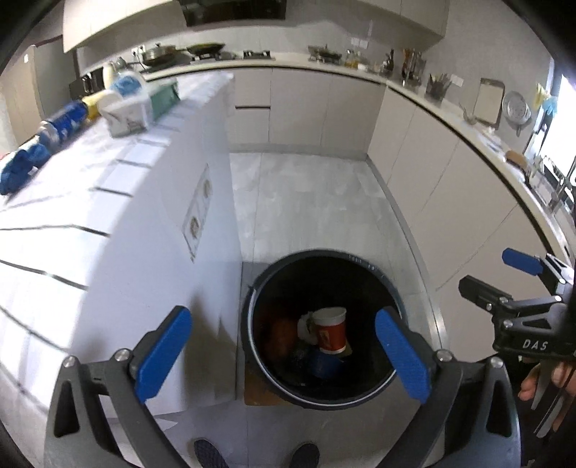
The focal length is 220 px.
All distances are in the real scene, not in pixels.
- Checking: how far is point (247, 196) from point (337, 191)?
- 63.0 centimeters
- distance camera point (351, 426)
- 64.4 centimeters
- Point (154, 106) to point (332, 197), how far?
- 135.2 centimeters
- Would you say point (154, 106) lies more than 15 centimeters from where the camera is?
- yes
- Depth of point (337, 191) from the viewer?
- 148.6 centimeters
- What is the depth value of point (219, 282)?
- 56.8 centimeters
- Point (247, 196) is how far from the camera?
- 139.2 centimeters
- Determine the distance from point (351, 426) to point (146, 351).
- 97.4 centimeters
